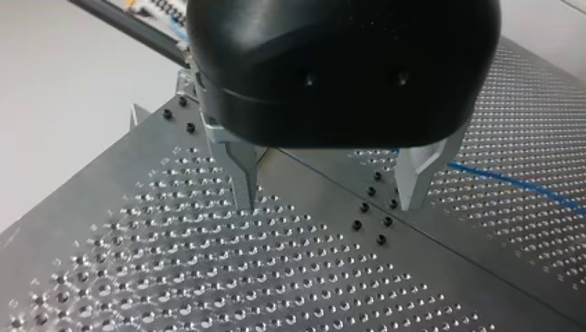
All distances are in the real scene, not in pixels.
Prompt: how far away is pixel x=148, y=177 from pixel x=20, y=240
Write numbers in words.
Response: Twelve centimetres

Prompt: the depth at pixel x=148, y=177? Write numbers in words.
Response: Forty-one centimetres

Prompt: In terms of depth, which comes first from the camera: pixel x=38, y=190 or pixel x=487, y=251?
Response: Pixel x=38, y=190

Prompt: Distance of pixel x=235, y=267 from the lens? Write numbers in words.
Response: Thirty-eight centimetres

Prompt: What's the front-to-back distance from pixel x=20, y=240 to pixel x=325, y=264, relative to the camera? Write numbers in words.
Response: Nine centimetres

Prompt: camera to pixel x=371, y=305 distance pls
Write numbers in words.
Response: Forty centimetres

